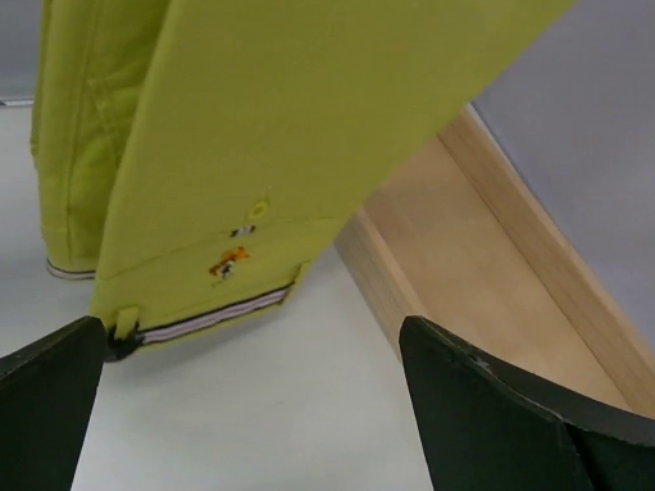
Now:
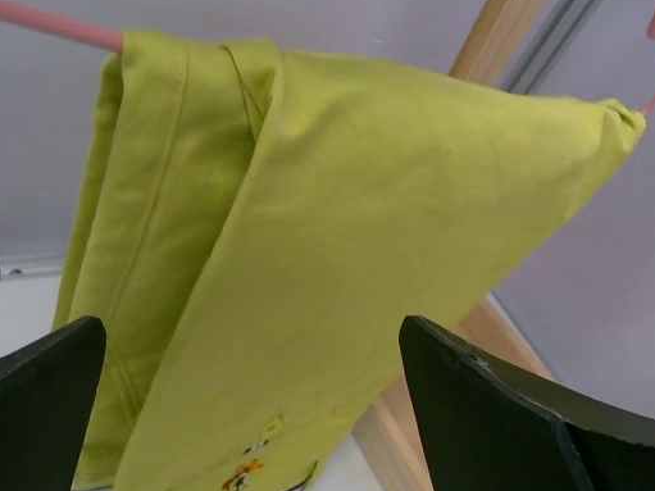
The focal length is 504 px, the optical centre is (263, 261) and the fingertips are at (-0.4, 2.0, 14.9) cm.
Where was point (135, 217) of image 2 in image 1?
out of view
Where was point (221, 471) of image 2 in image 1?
[207, 250]
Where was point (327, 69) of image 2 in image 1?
out of view
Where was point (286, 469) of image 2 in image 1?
[271, 267]
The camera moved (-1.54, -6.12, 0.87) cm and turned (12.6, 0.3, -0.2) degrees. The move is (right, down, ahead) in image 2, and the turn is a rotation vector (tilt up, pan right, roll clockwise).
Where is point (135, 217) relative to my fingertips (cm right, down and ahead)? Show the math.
In image 1: out of view, so can't triangulate
Depth ~ 15.4 cm
Right of the camera = (x - centre x) * depth / focal length = (135 - 263) * 15.4 / 504 = -3.9 cm
Down from the camera = (y - centre y) * depth / focal length = (217 - 261) * 15.4 / 504 = -1.3 cm
Offset = (right, down, depth) - fingertips = (-3.9, -1.3, 15.4) - (-0.4, 2.0, 14.9) = (-3.5, -3.3, 0.5) cm
Would the fingertips close on that exact spot? no
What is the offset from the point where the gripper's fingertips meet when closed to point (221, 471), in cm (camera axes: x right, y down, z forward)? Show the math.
In image 1: (207, 250)
Lens distortion: small
With the camera's turn undone = (207, 250) rotated by (-12.6, -0.3, 0.2) degrees = (203, 362)
Shift in y = 362 - 471 = -109 px
Pixels from centre = 362 - 261 = 101 px
Depth = (focal length * move down - pixels from centre * move ahead) / shift = (504 * (-6.12) - 101 * 0.87) / (-109) = (-3084.48 - 87.87) / (-109) = -3172.35 / (-109) = 29.1 cm
Right of the camera = (x - centre x) * depth / focal length = (221 - 263) * 29.1 / 504 = -2.4 cm
Down from the camera = (y - centre y) * depth / focal length = (471 - 261) * 29.1 / 504 = 12.1 cm
Offset = (right, down, depth) - fingertips = (-2.4, 12.1, 29.1) - (-0.4, 2.0, 14.9) = (-2.0, 10.1, 14.2) cm
Would the fingertips close on that exact spot? no
